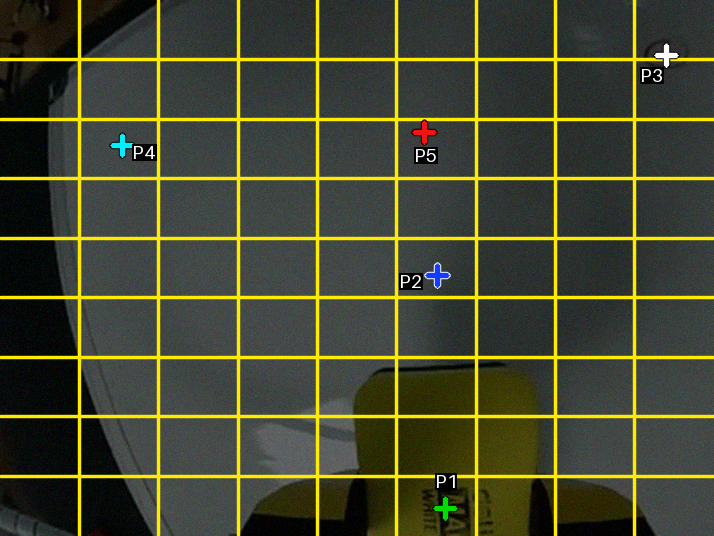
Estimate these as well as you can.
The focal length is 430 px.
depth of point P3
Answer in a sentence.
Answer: The camera is 17.1cm from point P3.
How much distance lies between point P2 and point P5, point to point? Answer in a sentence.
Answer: I get 6.7cm.
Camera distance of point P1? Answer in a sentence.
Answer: The depth is 9.0cm.
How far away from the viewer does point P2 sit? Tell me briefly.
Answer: Close to 18.9cm.
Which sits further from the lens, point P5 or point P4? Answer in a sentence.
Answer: My answer is point P4.
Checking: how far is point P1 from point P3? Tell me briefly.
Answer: Estimated: 24.7cm.
